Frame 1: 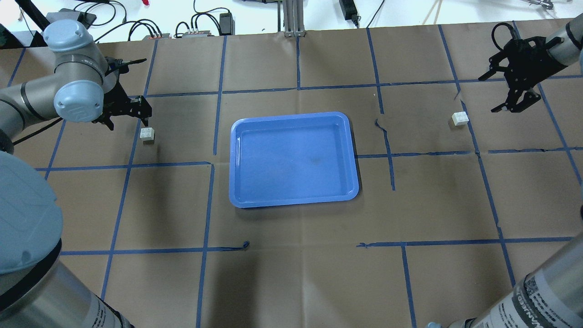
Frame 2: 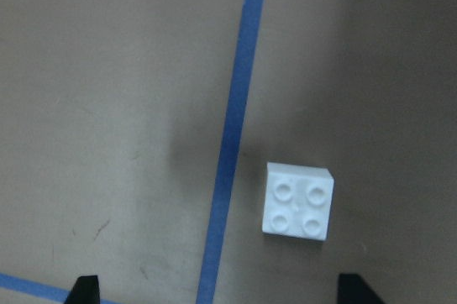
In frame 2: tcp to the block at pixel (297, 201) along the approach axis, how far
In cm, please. 3.9
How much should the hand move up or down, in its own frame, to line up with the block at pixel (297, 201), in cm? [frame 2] up 2.2
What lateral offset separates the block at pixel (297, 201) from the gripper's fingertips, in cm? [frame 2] right 4.1
